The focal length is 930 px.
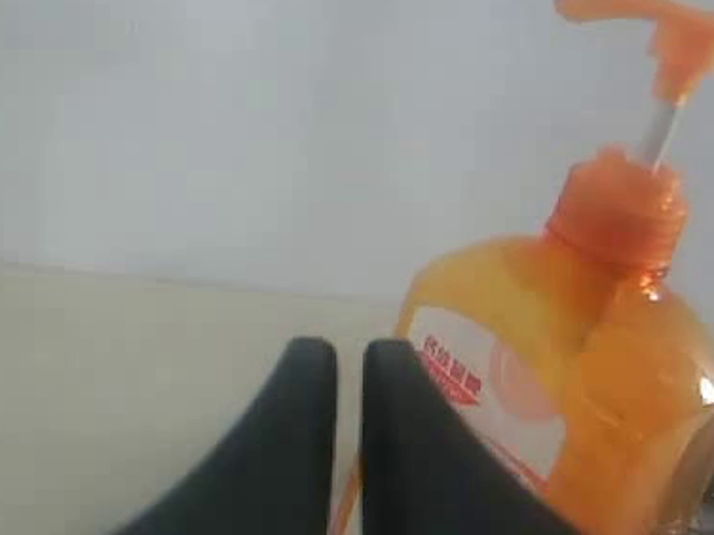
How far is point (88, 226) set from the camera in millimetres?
612

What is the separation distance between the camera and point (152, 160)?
0.600 metres

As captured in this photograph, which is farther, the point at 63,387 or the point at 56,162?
the point at 56,162

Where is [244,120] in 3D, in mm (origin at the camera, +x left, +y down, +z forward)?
(73, -95, 601)

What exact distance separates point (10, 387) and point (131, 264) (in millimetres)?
156

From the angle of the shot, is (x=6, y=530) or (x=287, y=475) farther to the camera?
(x=6, y=530)

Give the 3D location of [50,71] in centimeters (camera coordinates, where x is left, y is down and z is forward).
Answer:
(18.5, -11.9, 56.1)

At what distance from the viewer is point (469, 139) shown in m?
0.642

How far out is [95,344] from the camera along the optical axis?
0.548m

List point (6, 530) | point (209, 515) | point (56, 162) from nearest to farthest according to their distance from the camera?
point (209, 515)
point (6, 530)
point (56, 162)

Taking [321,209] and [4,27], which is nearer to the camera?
[4,27]

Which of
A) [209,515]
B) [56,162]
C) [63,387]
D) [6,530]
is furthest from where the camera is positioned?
[56,162]

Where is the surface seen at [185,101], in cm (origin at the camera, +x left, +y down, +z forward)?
(10.9, -10.5, 58.7)

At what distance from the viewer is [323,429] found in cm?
9.3

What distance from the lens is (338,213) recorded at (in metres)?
0.647

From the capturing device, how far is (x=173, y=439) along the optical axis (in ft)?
1.588

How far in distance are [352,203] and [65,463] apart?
274 millimetres

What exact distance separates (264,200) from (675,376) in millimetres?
415

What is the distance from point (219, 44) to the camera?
0.575 metres

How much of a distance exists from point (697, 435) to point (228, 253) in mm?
431

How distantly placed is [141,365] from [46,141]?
15.7 centimetres

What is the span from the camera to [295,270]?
66.2 centimetres

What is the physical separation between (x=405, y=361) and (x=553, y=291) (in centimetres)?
15.5
